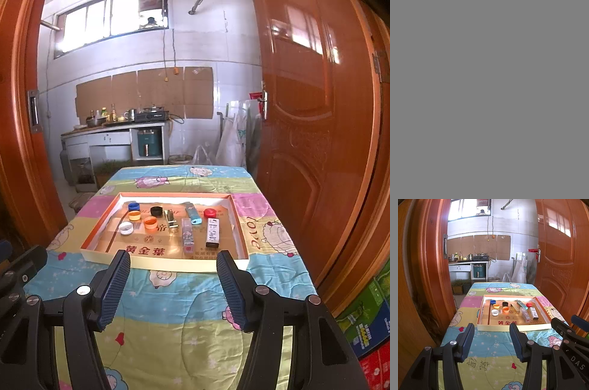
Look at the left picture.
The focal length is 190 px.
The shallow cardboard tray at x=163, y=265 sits 11.3 in from the camera.
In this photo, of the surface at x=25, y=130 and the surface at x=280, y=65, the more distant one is the surface at x=280, y=65.
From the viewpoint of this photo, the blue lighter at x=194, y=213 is 16.7 in away.
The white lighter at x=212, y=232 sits 14.4 in from the camera.
